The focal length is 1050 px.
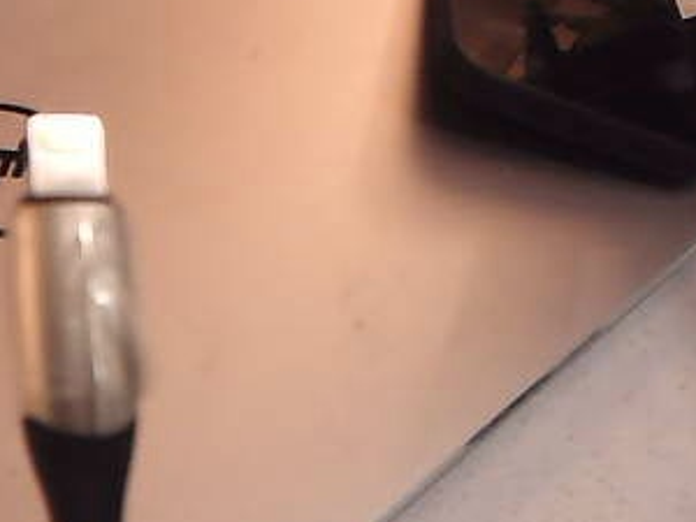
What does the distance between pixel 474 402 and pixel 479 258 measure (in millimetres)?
39

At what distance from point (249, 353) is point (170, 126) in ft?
0.213

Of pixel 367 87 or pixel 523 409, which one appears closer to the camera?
pixel 523 409

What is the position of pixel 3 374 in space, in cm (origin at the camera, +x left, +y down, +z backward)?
(6.7, 2.2, -20.1)

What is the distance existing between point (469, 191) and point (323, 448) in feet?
0.279

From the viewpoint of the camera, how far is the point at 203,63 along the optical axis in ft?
0.880

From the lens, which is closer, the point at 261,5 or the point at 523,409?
the point at 523,409

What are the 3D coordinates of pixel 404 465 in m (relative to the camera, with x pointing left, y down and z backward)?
(-0.011, 0.041, -0.217)

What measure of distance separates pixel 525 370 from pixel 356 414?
0.140 feet

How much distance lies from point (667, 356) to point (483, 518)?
75 millimetres

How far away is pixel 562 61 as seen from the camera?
289 mm

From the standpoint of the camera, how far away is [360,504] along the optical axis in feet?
0.686

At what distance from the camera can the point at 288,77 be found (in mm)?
274

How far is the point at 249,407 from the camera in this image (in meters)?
0.214

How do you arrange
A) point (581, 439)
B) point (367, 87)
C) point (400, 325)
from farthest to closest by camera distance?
1. point (367, 87)
2. point (581, 439)
3. point (400, 325)

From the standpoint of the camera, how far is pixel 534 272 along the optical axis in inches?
10.16

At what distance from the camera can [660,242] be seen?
0.906 ft

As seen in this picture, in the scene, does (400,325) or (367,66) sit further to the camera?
(367,66)

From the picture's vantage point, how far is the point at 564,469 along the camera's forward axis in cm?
25.3

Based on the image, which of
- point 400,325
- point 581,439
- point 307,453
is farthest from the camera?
point 581,439

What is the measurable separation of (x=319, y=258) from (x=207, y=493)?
0.210ft

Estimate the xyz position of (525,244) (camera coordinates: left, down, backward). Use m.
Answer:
(-0.043, -0.004, -0.263)

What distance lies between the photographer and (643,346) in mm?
283
